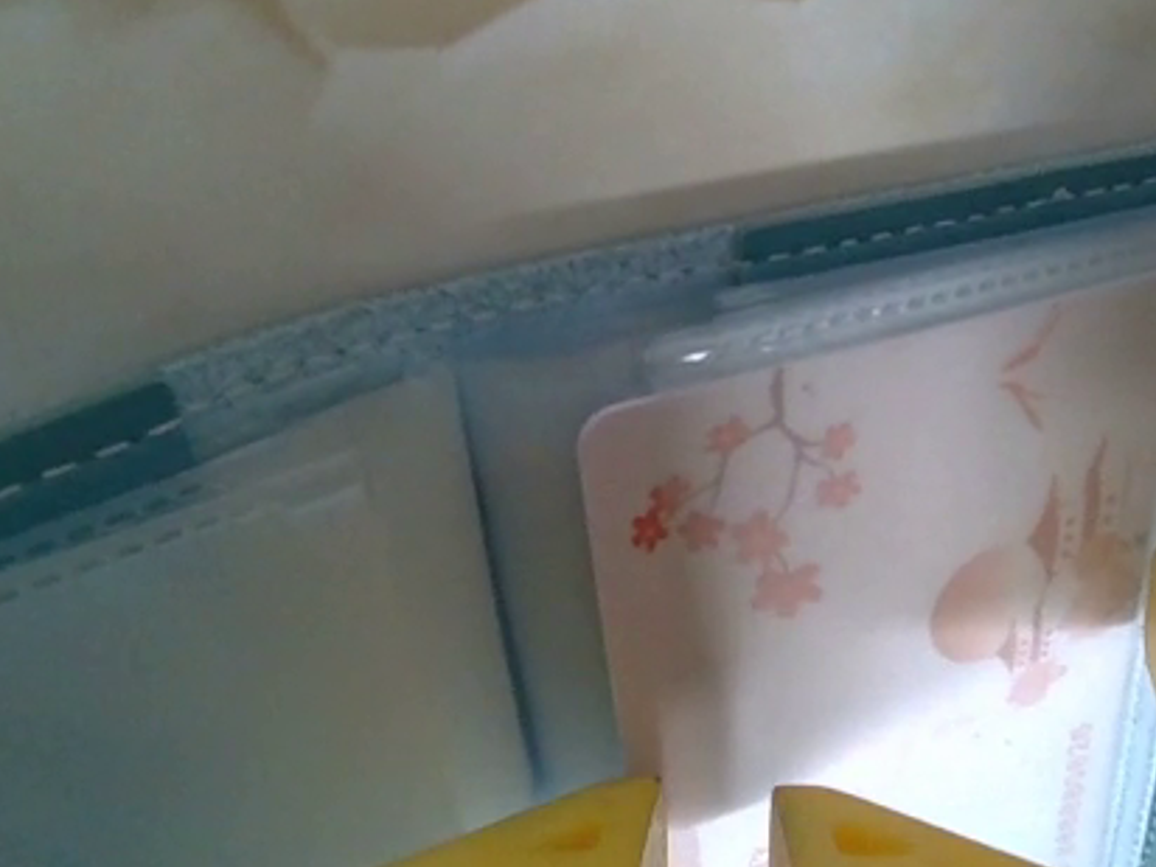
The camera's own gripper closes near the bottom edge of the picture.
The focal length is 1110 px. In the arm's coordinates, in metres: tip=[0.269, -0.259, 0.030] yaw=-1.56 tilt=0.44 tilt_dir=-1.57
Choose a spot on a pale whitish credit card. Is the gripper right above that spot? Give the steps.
Pale whitish credit card: pixel (871, 556)
Going straight down, the gripper lands at: (698, 799)
Offset right in the picture ≈ 0.016 m
Offset up in the picture ≈ 0.021 m
Picture right, in the arm's axes = (cos(yaw), sin(yaw)) = (cos(-1.56), sin(-1.56)) = (0.011, -1.000)
Picture up, in the arm's axes = (-sin(yaw), cos(yaw)) = (1.000, 0.011)
Move = offset right · picture right + offset up · picture up = 0.016 · (0.011, -1.000) + 0.021 · (1.000, 0.011) = (0.021, -0.016) m
Goal = tip + move = (0.269, -0.259) + (0.021, -0.016) = (0.290, -0.275) m
Distance to move = √(0.021² + (-0.016)²) = 0.026 m
Lined up (within 0.02 m)? 0.026 ≥ 0.02, so no
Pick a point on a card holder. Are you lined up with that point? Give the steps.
Card holder: pixel (377, 453)
Going straight down, the gripper lands at: (698, 799)
Offset right in the picture ≈ -0.022 m
Offset up in the picture ≈ 0.034 m
Picture right, in the arm's axes = (cos(yaw), sin(yaw)) = (cos(-1.56), sin(-1.56)) = (0.011, -1.000)
Picture up, in the arm's axes = (-sin(yaw), cos(yaw)) = (1.000, 0.011)
Move = offset right · picture right + offset up · picture up = -0.022 · (0.011, -1.000) + 0.034 · (1.000, 0.011) = (0.034, 0.022) m
Goal = tip + move = (0.269, -0.259) + (0.034, 0.022) = (0.303, -0.237) m
Distance to move = √(0.034² + 0.022²) = 0.040 m
Lined up (within 0.02 m)? 0.040 ≥ 0.02, so no
